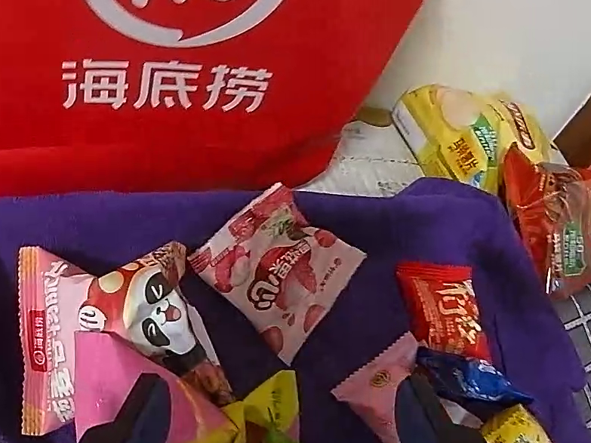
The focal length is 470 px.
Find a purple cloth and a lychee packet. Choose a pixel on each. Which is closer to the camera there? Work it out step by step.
Purple cloth: at (503, 269), depth ≈ 29.0 cm
Lychee packet: at (276, 269), depth ≈ 23.5 cm
Compare the depths: 23.5 < 29.0
Closer: lychee packet
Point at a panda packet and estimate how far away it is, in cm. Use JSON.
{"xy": [140, 322], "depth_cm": 16.8}
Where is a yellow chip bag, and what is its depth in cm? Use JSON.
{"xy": [472, 141], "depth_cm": 32.7}
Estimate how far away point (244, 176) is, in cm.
26.5
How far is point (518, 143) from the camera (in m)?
0.358
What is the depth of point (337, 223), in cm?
26.5
